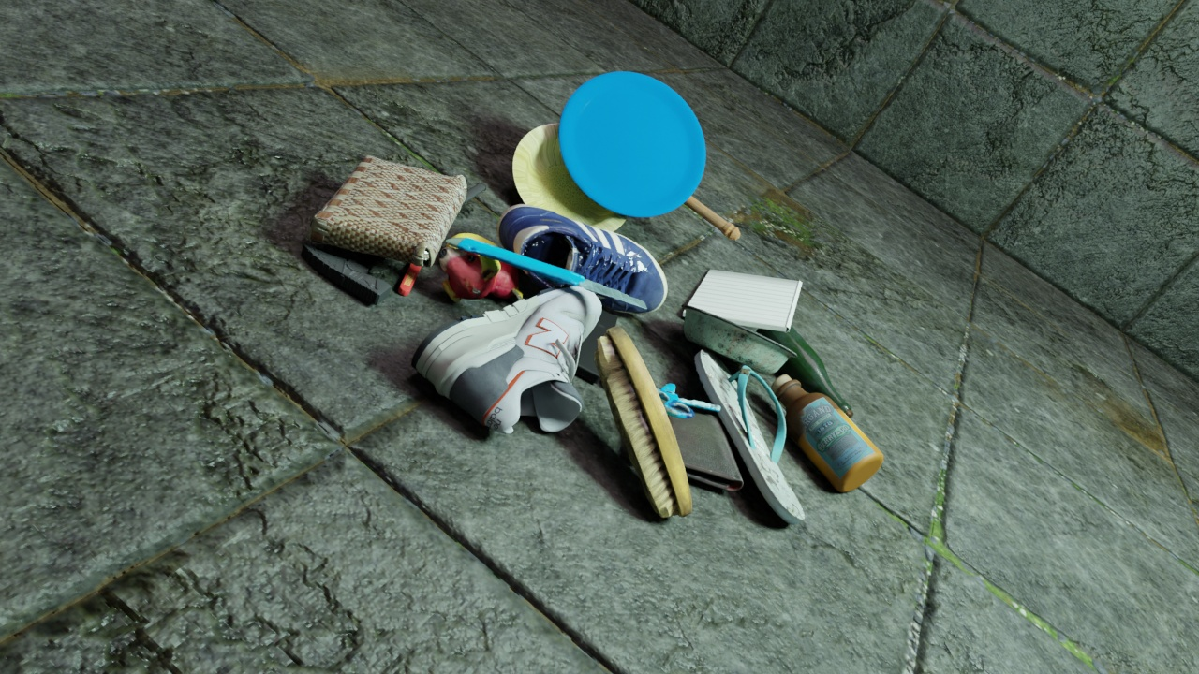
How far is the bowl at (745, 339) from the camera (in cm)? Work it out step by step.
Edge pixels: (682, 312), (788, 360)
Physical size across the line of sight ~ 14.7 cm
Size in pixels = sqrt((788 - 682)**2 + (360 - 312)**2) = 116 px
Focal length ~ 860 px
Distance from the camera = focal length * physical size / size in pixels = 860 * 14.7 / 116 = 109.0 cm
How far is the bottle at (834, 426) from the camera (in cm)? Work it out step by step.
Edge pixels: (776, 378), (867, 480)
Physical size across the line of sight ~ 16.6 cm
Size in pixels = sqrt((867 - 776)**2 + (480 - 378)**2) = 137 px
Distance from the camera = focal length * physical size / size in pixels = 860 * 16.6 / 137 = 104.2 cm
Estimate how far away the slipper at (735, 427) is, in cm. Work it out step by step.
Edge pixels: (699, 351), (797, 523)
Physical size across the line of sight ~ 22.3 cm
Size in pixels = sqrt((797 - 699)**2 + (523 - 351)**2) = 198 px
Distance from the camera = focal length * physical size / size in pixels = 860 * 22.3 / 198 = 96.9 cm
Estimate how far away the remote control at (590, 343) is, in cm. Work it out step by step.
Edge pixels: (606, 310), (584, 380)
Physical size across the line of sight ~ 8.5 cm
Size in pixels = sqrt((606 - 584)**2 + (380 - 310)**2) = 73 px
Distance from the camera = focal length * physical size / size in pixels = 860 * 8.5 / 73 = 100.1 cm
